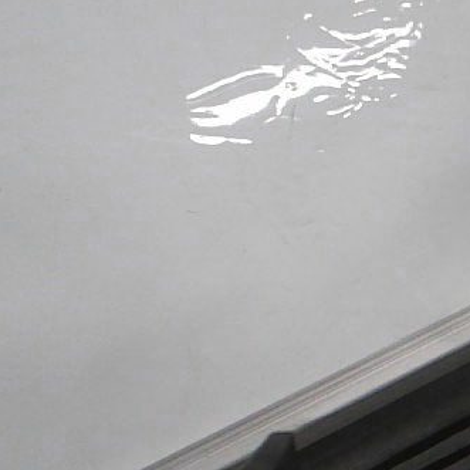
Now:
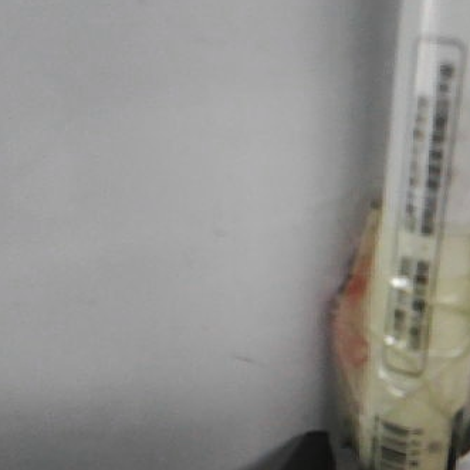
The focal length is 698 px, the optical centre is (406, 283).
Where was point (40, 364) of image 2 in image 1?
[121, 225]
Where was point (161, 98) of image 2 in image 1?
[143, 125]
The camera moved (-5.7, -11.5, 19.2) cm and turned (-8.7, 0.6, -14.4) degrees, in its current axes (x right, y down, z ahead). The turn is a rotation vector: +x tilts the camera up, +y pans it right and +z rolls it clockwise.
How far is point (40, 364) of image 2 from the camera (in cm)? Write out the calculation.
Match in image 1: (121, 225)
Lens distortion: small
With the camera's turn undone = (121, 225) rotated by (8.7, -0.6, 14.4) degrees = (141, 43)
Parallax in y = 43 − 364 = -321 px
Pixels from centre = 43 − 283 = -240 px
Depth = (focal length × move down − pixels from centre × move ahead) ÷ parallax = (698 × (-11.5) − (-240) × 19.2) ÷ (-321) = (-8027 − (-4608)) ÷ (-321) = -3419 ÷ (-321) = 10.7 cm
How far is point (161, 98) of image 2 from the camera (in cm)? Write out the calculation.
Match in image 1: (143, 125)
Lens distortion: small
With the camera's turn undone = (143, 125) rotated by (8.7, -0.6, 14.4) degrees = (184, -58)
Parallax in y = -58 − 98 = -156 px
Pixels from centre = -58 − 283 = -341 px
Depth = (focal length × move down − pixels from centre × move ahead) ÷ parallax = (698 × (-11.5) − (-341) × 19.2) ÷ (-156) = (-8027 − (-6547.2)) ÷ (-156) = -1479.8 ÷ (-156) = 9.5 cm
